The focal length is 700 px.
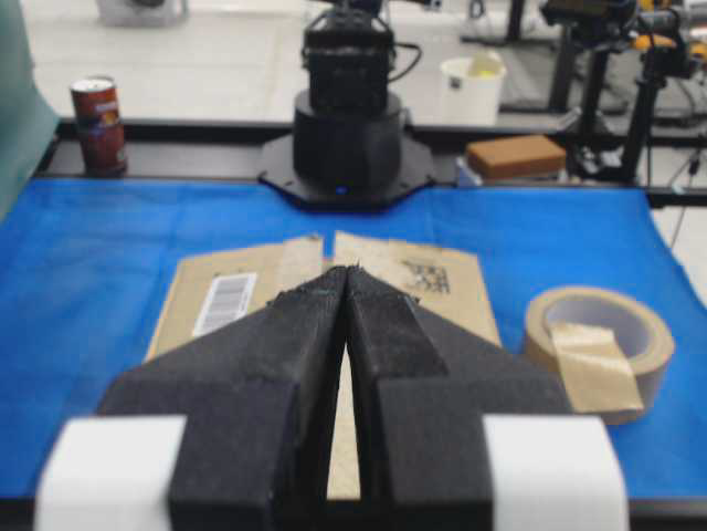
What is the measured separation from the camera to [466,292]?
434 mm

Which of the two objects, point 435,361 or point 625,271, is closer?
point 435,361

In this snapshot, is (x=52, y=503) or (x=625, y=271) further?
(x=625, y=271)

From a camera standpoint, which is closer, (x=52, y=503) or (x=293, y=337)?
(x=52, y=503)

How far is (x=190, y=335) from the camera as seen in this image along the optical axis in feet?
1.285

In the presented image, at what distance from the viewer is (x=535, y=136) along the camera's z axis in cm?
86.0

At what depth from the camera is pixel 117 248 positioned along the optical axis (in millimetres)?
672

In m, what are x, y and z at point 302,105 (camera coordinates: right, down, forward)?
(-0.041, -0.165, 0.750)

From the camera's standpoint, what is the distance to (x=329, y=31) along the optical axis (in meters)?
0.710

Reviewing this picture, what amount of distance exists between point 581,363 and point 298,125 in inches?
15.93

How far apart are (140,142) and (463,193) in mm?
409

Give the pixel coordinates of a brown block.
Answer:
(513, 155)

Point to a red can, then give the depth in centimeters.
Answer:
(98, 123), 80.8 centimeters

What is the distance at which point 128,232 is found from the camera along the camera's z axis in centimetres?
69.7

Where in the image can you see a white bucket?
[472, 89]

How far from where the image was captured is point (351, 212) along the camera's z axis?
73.5cm

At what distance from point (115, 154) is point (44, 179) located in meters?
0.086

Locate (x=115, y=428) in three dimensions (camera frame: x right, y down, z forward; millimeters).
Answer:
(-22, 16, 67)

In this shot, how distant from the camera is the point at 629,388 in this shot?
469 mm

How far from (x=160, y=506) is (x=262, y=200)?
2.284ft
